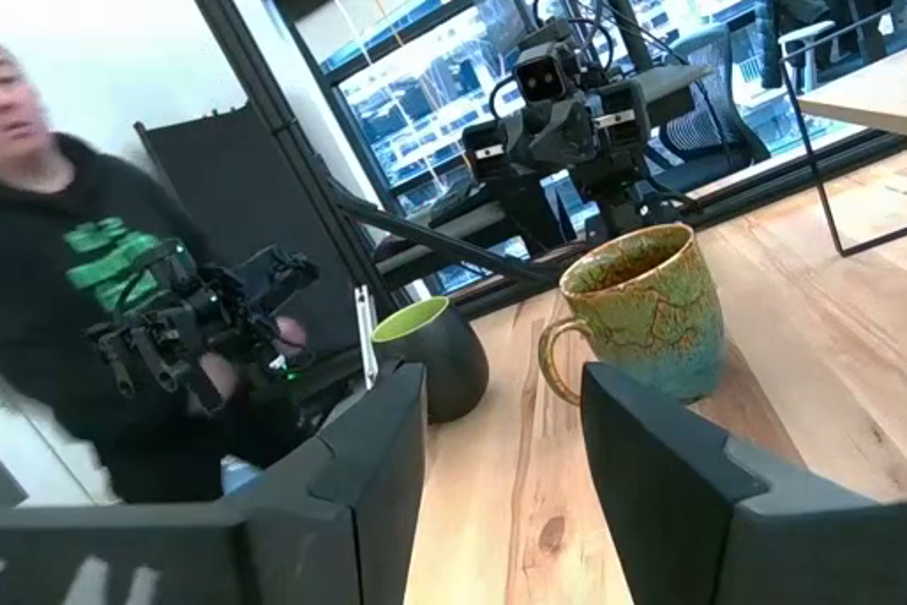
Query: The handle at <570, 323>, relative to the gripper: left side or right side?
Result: right
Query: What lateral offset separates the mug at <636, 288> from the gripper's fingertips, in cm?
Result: right by 10.3 centimetres
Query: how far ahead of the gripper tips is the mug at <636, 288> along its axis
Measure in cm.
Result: 25.1 centimetres
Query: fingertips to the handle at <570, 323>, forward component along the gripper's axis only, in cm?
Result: 27.3 centimetres
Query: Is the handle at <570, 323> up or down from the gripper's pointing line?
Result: down
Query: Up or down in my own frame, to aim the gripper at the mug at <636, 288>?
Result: down
